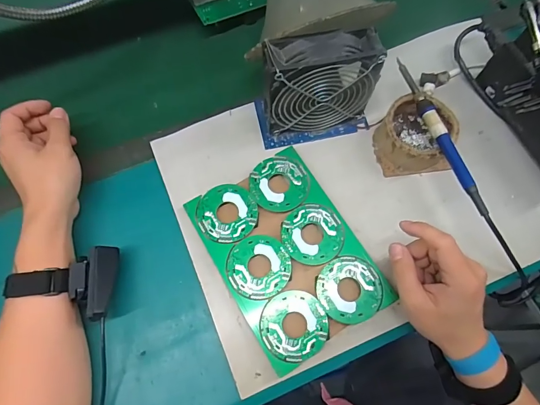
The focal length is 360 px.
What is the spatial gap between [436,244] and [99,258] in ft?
1.072

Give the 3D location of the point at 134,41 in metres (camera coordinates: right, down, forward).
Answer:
(-0.194, -0.230, 0.520)

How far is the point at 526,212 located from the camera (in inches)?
16.63

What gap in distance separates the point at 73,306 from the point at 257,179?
231 mm

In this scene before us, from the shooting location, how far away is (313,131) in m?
0.452

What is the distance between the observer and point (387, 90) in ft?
1.513

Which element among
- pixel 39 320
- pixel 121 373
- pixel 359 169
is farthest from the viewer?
pixel 359 169

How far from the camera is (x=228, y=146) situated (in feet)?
1.490

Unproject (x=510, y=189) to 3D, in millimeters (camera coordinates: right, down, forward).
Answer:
(295, -16, 437)

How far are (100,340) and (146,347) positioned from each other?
46 mm

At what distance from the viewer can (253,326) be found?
373 millimetres

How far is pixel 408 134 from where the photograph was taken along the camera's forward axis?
45.5 cm

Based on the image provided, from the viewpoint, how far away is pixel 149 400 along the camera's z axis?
14.08 inches

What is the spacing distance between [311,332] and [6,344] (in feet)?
0.917

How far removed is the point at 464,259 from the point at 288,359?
19.5 centimetres

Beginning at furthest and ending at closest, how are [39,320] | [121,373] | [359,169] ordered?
[359,169], [121,373], [39,320]

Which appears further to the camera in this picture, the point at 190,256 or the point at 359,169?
the point at 359,169

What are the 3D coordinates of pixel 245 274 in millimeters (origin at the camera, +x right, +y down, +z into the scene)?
(-27, 78, 390)

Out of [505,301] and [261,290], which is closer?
[261,290]

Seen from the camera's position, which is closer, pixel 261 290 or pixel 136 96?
pixel 261 290

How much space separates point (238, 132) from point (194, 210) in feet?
0.390

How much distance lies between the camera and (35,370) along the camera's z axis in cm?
31.1

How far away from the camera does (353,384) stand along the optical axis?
60.0cm
